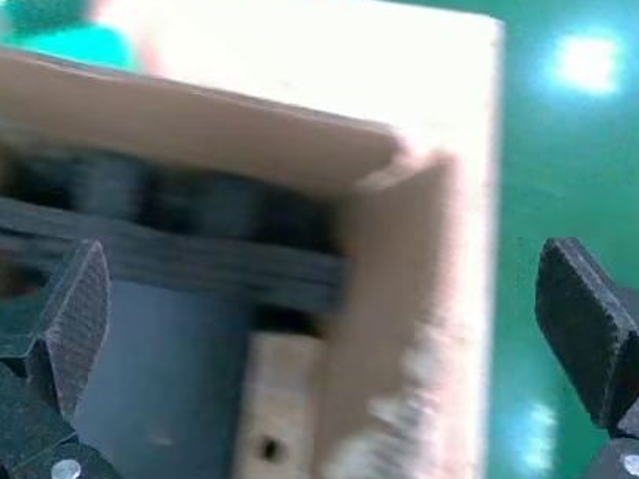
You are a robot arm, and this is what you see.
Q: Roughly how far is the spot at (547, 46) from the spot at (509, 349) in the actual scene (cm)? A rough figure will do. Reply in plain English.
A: It's about 24 cm.
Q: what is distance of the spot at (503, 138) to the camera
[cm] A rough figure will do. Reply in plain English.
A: I'd estimate 54 cm.
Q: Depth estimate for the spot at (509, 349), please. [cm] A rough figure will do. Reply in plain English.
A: 55 cm, roughly.
